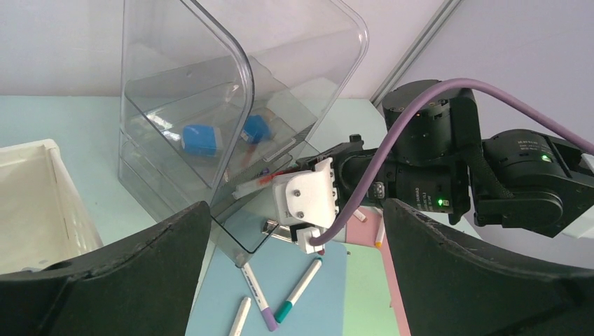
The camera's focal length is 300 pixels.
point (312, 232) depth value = 26 cm
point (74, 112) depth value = 49 cm
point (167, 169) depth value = 35 cm
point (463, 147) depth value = 24 cm
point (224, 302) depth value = 41 cm
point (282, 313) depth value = 42 cm
